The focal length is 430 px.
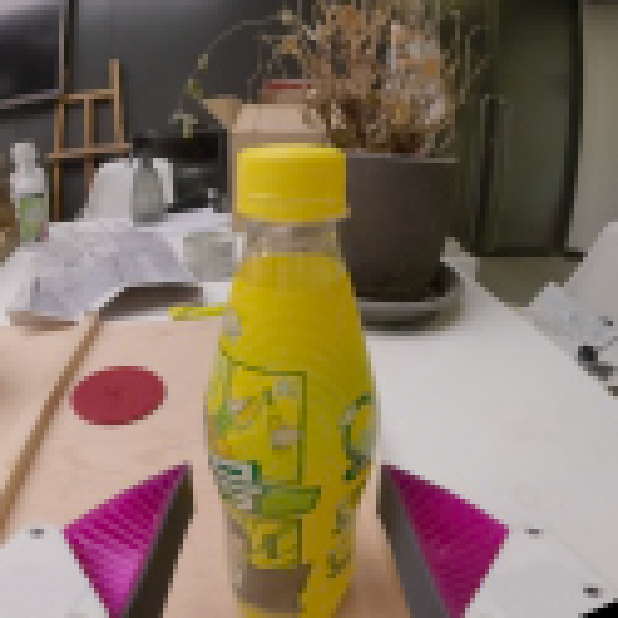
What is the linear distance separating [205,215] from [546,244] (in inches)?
136.39

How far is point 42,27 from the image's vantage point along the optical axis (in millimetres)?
1706

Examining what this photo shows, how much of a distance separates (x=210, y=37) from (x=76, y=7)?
0.887 m

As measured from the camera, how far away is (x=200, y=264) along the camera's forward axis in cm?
62.9

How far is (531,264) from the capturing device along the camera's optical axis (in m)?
3.350

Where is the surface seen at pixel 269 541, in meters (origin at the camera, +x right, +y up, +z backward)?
(-0.014, -0.085, -0.142)

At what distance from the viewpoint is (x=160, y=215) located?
95.1 cm

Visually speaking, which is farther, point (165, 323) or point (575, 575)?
point (165, 323)

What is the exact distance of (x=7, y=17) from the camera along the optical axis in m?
1.593

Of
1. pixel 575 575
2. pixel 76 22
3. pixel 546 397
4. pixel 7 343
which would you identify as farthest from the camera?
pixel 76 22

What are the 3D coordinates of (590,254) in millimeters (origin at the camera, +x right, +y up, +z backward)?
(909, 174, -1166)

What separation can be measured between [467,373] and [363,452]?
0.330 metres

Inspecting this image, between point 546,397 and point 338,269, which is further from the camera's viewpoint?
point 546,397

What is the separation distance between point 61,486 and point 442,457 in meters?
0.291

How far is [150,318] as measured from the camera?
51.9 cm

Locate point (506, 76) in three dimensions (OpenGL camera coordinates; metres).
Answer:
(1.586, 1.826, -2.789)

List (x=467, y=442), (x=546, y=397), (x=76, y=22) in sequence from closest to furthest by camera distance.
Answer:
1. (x=467, y=442)
2. (x=546, y=397)
3. (x=76, y=22)

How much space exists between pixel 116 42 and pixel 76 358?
2.415 metres

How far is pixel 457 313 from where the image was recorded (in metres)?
0.567

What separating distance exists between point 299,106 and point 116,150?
5.694 feet

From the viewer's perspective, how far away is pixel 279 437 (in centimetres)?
12.2

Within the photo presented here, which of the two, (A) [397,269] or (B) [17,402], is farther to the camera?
(A) [397,269]

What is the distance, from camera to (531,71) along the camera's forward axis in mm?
2808
